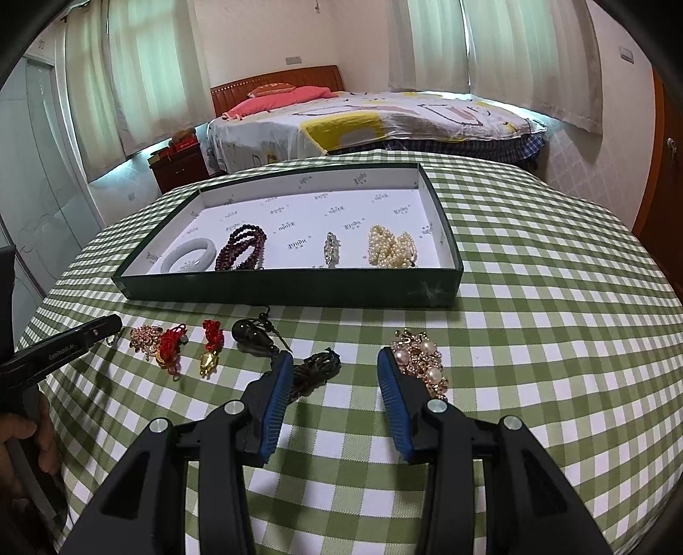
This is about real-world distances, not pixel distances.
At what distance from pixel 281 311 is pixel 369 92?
2.655 meters

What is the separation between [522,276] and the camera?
0.180 m

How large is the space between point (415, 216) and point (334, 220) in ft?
0.281

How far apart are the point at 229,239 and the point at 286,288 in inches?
4.50

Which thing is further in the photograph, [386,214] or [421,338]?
[386,214]

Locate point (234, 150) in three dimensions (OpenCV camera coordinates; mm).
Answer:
(-498, -721, 1107)

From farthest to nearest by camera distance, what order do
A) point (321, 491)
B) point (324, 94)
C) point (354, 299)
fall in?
point (324, 94) → point (354, 299) → point (321, 491)

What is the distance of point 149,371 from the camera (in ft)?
0.529

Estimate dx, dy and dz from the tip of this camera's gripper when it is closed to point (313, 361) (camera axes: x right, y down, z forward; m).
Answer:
(-0.013, 0.002, 0.017)

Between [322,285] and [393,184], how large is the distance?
0.689 ft

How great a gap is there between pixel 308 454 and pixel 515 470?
10.0cm

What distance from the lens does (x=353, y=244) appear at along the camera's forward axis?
0.768 feet

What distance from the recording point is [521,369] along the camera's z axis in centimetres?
12.6

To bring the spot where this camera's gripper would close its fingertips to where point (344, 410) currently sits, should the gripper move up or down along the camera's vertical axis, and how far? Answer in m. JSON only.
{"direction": "down", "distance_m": 0.027}

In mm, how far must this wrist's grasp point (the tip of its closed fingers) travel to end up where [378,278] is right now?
60

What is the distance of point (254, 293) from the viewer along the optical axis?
0.186 m

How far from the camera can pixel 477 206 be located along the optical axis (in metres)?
0.269

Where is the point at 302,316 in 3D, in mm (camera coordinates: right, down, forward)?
(-22, 16, 183)

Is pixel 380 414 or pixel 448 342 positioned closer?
pixel 380 414

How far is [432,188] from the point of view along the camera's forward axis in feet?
0.759

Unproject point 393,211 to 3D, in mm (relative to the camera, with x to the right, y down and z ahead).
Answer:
(65, -89, 270)

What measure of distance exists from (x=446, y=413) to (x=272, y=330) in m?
0.131

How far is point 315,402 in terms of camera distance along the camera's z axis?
13.7cm

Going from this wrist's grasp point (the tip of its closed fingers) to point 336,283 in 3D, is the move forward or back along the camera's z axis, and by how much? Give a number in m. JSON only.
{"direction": "forward", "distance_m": 0.037}

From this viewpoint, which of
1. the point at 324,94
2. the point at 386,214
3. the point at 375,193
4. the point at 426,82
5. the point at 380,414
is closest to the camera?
the point at 380,414

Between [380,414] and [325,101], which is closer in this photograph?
[380,414]

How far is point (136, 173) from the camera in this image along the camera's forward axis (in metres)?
1.724
